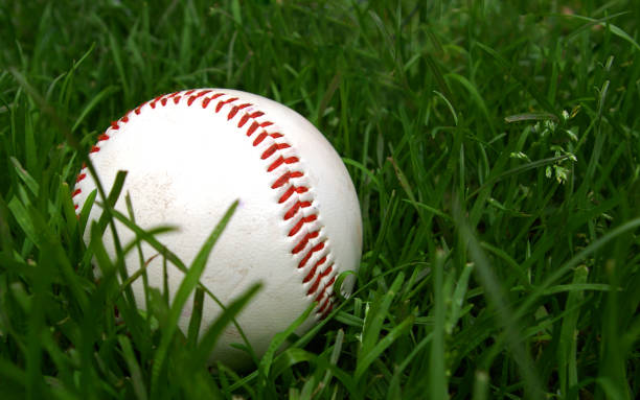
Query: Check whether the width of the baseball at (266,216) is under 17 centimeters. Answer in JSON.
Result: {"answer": true}
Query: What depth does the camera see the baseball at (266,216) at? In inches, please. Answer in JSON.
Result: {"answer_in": 9.0}
